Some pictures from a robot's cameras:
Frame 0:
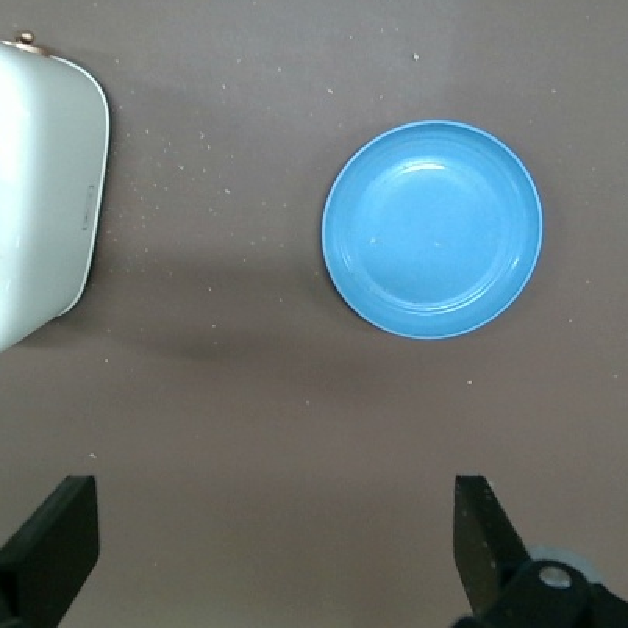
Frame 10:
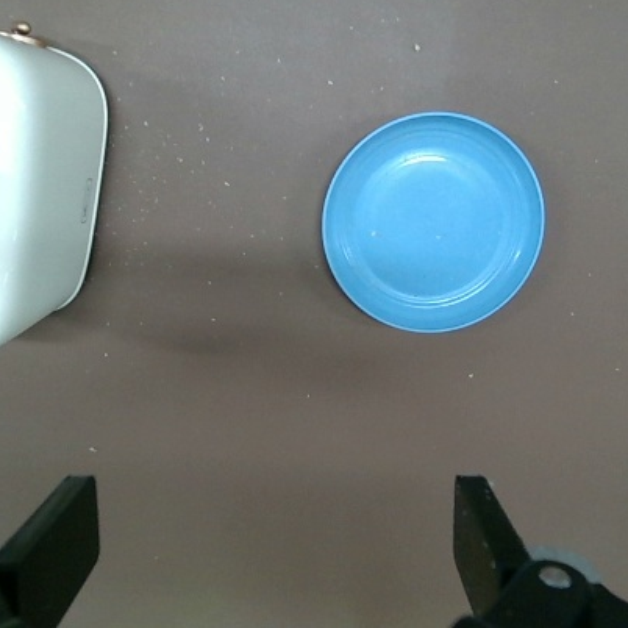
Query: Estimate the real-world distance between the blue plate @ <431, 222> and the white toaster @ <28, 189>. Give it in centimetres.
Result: 33.4
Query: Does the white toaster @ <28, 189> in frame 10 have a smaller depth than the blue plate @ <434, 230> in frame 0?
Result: yes
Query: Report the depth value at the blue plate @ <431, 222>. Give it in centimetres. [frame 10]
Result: 55.4
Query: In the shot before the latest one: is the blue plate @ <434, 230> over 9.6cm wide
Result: yes
